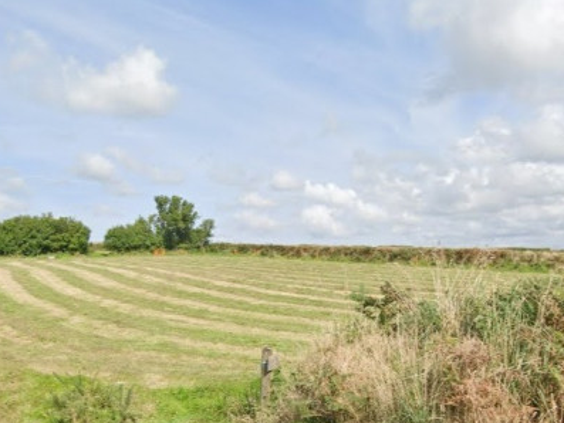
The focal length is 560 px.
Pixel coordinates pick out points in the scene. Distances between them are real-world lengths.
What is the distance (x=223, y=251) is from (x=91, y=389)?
145 feet

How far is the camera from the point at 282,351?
9.93m

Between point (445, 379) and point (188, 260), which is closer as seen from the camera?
point (445, 379)

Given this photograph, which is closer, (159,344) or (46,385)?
(46,385)

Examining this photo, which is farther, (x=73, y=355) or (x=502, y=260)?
(x=502, y=260)

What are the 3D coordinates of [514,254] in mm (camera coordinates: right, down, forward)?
(11698, 2337, 28689)

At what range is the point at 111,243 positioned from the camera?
2186 inches

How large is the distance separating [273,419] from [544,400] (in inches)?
121

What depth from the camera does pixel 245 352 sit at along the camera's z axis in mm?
10134

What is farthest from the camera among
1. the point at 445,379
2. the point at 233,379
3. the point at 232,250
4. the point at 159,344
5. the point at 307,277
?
the point at 232,250

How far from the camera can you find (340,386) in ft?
19.5

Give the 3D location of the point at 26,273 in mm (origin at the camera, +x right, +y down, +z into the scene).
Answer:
(-12057, 3006, 25771)

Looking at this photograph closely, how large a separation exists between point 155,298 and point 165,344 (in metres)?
6.74

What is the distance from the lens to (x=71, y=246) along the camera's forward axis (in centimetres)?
4832

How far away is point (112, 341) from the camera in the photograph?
10826mm

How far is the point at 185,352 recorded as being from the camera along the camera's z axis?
10054mm

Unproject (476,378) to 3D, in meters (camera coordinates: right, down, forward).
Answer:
(1.69, 1.48, 4.87)

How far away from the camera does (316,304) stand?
16375 millimetres

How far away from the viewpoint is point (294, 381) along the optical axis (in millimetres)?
6740

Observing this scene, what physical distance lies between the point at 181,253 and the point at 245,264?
17.2 metres

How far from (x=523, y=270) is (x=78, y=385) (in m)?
24.3

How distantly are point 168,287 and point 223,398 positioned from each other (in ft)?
43.1

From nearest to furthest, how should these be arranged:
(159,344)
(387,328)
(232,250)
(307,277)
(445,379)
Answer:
(445,379) → (387,328) → (159,344) → (307,277) → (232,250)
